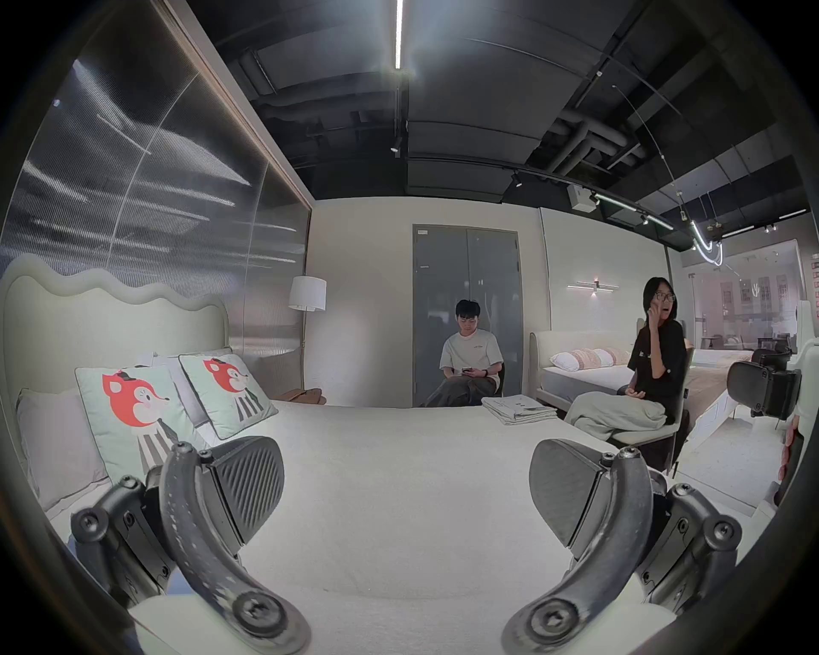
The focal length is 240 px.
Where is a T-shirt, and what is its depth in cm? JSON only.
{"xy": [476, 351], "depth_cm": 191.7}
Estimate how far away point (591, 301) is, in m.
2.941
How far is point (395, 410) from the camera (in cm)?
125.7
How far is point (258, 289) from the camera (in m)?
1.856
